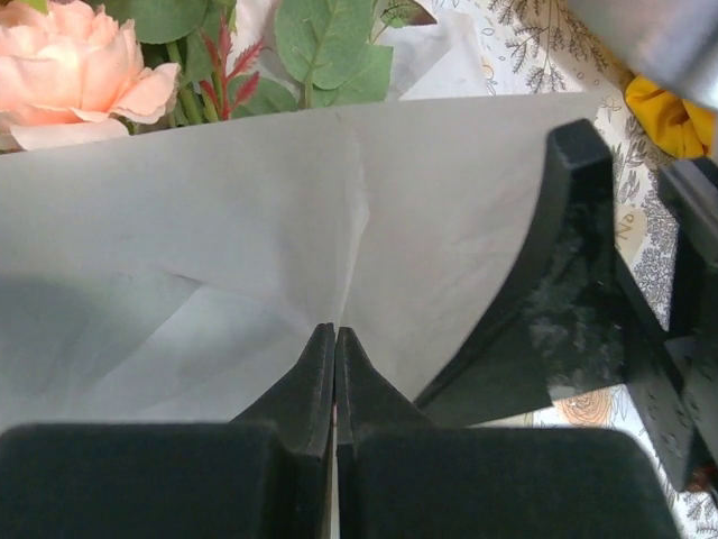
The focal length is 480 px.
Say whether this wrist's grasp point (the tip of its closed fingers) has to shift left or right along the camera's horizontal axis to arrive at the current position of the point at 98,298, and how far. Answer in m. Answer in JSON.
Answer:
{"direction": "left", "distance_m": 0.070}

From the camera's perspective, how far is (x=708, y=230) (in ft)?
0.32

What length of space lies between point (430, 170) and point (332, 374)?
0.269 feet

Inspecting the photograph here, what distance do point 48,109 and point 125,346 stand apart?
0.224 feet

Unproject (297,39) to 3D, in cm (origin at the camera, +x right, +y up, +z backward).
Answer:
(-2.4, 8.9, -18.7)

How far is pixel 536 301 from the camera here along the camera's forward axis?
14.0cm

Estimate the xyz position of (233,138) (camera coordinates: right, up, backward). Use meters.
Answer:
(-0.036, 0.038, -0.138)

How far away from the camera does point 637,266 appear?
0.32m

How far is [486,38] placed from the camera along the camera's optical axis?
290mm

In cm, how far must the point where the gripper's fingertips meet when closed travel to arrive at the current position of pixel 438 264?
4.2

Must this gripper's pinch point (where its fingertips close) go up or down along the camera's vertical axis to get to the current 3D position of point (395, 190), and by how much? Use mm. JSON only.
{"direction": "up", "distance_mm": 46}

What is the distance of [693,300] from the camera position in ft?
0.40

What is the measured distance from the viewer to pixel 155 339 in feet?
0.47

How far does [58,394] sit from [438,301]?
0.402ft

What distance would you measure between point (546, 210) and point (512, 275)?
0.089 ft

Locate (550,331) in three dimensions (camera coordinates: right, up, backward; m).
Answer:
(0.059, -0.019, -0.149)

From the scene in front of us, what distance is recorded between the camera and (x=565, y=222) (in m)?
0.12

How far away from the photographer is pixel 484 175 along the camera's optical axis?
0.524ft

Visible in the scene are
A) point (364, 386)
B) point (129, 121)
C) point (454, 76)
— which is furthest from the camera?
point (454, 76)

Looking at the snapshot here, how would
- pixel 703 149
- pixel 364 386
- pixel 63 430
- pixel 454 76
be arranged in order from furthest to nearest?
1. pixel 703 149
2. pixel 454 76
3. pixel 364 386
4. pixel 63 430

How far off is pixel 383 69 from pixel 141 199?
11.6cm

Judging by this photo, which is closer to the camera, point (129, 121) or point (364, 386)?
point (364, 386)

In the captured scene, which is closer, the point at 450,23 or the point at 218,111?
the point at 218,111

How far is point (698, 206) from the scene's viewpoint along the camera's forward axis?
0.336ft

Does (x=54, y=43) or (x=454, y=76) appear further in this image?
(x=454, y=76)

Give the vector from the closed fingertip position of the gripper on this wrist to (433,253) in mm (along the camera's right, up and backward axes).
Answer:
(31, 26, -13)

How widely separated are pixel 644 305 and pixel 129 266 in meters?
0.15
